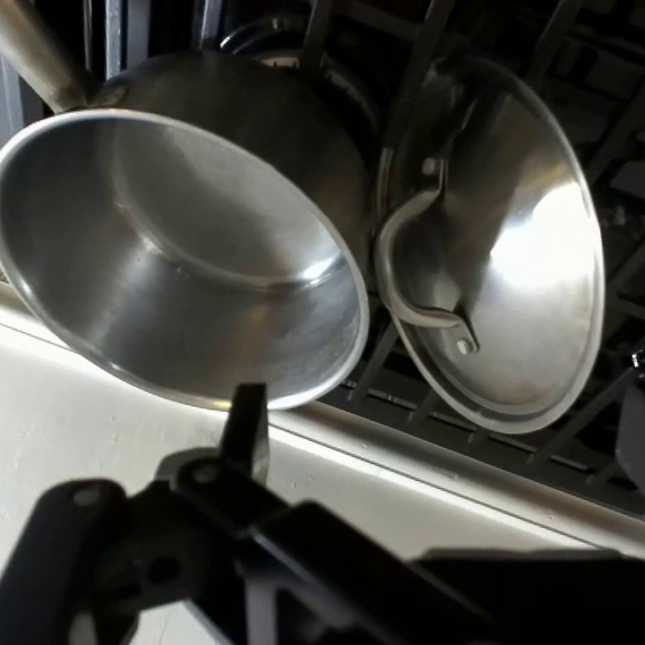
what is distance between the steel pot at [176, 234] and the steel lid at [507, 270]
approx 0.218 m
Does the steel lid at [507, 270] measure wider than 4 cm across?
Yes
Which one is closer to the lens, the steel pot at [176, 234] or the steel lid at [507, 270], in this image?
the steel lid
